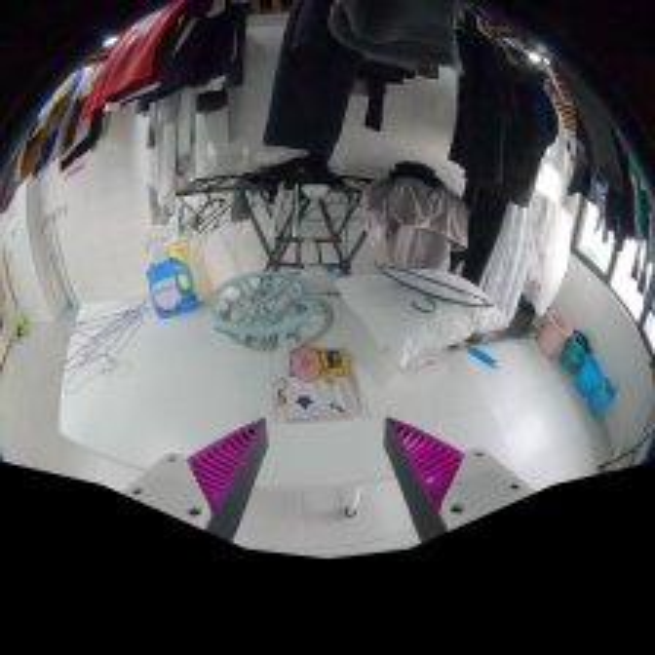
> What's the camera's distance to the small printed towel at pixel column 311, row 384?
55.7 centimetres
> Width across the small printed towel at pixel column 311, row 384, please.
16.5 centimetres
